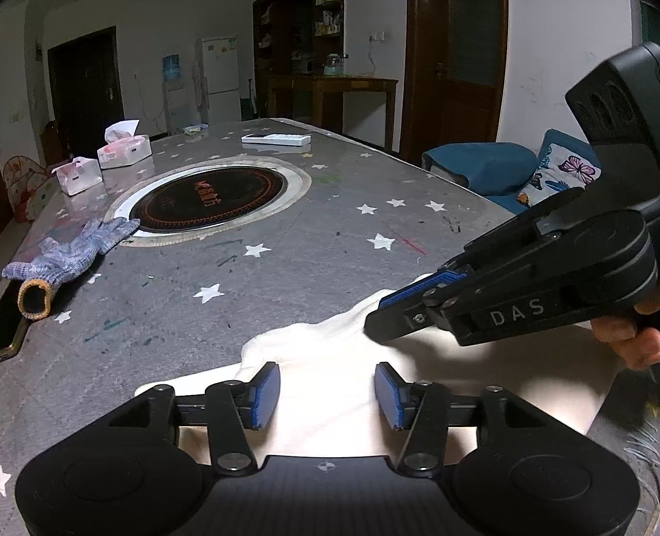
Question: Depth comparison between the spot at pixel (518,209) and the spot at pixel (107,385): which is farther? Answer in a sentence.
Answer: I'd go with the spot at pixel (518,209).

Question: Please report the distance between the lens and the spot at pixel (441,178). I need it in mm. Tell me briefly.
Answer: 483 millimeters or so.

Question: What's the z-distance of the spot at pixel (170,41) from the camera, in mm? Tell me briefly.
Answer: Roughly 3243 millimeters from the viewpoint.

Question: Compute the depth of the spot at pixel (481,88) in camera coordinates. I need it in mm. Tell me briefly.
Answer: Somewhere near 1762 millimeters.

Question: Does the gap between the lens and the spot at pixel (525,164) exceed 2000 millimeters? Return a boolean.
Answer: False

